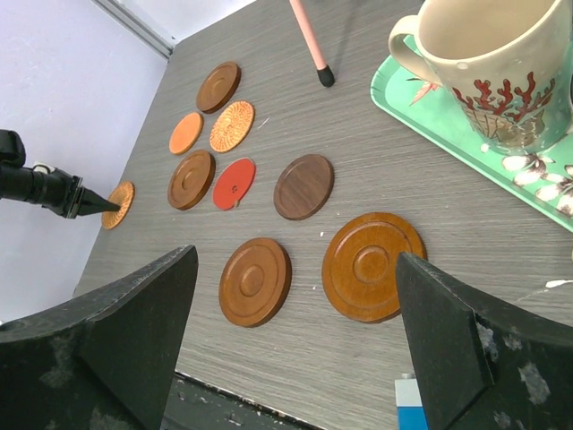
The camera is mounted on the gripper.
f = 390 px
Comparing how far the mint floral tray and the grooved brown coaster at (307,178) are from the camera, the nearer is the mint floral tray.
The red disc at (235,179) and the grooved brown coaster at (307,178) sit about 14.3 centimeters from each other.
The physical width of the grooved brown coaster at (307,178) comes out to 9.0 centimeters.
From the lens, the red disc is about 57.9 centimeters away.
